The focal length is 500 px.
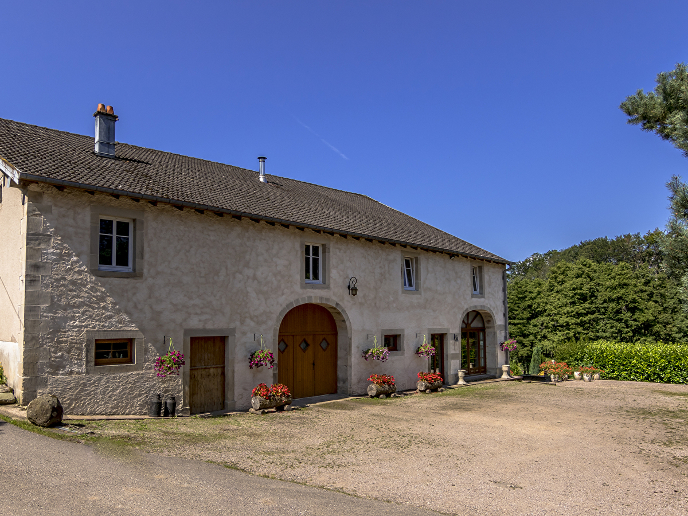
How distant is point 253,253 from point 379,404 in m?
5.23

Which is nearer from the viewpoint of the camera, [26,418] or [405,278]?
[26,418]

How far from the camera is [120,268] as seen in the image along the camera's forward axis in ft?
33.7

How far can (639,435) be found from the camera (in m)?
9.97

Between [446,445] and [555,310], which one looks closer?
[446,445]

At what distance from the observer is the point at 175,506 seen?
5.10m

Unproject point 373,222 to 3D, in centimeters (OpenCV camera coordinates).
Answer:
(101, -122, 1747)

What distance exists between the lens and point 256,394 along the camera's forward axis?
11.7 metres

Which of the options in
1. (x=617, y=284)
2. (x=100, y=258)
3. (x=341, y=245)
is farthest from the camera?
(x=617, y=284)

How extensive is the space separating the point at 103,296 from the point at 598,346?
1899 cm

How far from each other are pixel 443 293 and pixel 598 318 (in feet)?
64.4

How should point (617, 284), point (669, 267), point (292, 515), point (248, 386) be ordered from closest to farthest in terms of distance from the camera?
point (292, 515)
point (669, 267)
point (248, 386)
point (617, 284)

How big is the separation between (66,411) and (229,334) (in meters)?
3.68

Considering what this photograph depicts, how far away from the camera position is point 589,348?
2109 centimetres

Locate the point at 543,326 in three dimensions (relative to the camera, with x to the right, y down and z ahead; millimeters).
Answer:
(13643, 4706, 35005)

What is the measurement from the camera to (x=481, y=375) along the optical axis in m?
20.7

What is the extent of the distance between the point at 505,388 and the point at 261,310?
9582mm

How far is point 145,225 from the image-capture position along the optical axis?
10578 millimetres

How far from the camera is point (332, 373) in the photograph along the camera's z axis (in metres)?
14.9

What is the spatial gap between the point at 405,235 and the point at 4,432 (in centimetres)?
1263

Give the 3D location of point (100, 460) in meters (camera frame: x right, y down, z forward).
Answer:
(-3.21, 2.65, 6.54)

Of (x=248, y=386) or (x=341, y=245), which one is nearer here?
(x=248, y=386)

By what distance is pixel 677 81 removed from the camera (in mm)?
7561
